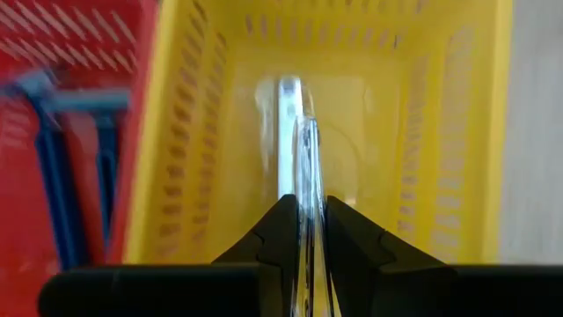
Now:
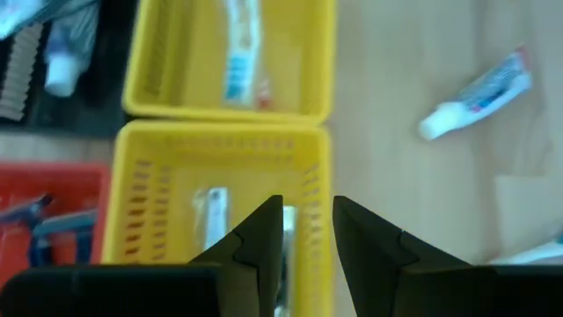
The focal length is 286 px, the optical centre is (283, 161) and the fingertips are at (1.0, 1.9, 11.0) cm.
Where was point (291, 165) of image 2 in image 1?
[396, 53]
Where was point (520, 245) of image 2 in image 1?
out of view
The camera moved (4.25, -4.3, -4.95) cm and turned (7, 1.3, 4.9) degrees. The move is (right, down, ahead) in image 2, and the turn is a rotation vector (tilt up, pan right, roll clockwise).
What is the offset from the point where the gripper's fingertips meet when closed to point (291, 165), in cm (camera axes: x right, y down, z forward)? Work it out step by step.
In image 1: (396, 53)
Lens distortion: small
With the camera's turn undone = (396, 53) rotated by (-7, -1.3, -4.9) degrees = (377, 84)
Parallax in x = 377 − 291 = 86 px
Pixels from centre = 377 − 283 = 94 px
Depth = (focal length × move right − pixels from centre × move ahead) ÷ parallax = (286 × 4.25 − 94 × (-4.95)) ÷ 86 = (1215.5 − (-465.3)) ÷ 86 = 1680.8 ÷ 86 = 19.5 cm
Right of the camera = (x − centre x) × depth ÷ focal length = (291 − 283) × 19.5 ÷ 286 = 0.5 cm
Down from the camera = (y − centre y) × depth ÷ focal length = (165 − 161) × 19.5 ÷ 286 = 0.3 cm
From the fingertips = (right, down, depth) − fingertips = (0.5, 0.3, 19.5) − (1.0, 1.9, 11.0) = (-0.5, -1.6, 8.5) cm
Between the fingers? no
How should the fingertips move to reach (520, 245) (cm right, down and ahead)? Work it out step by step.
In image 1: out of view, so can't triangulate
Depth ≈ 20.0 cm
Right of the camera ≈ 16.8 cm
Down from the camera ≈ 6.0 cm
From the fingertips = (right, down, depth) − fingertips = (16.8, 6.0, 20.0) − (1.0, 1.9, 11.0) = (15.8, 4.1, 9.0) cm
Between the fingers? no
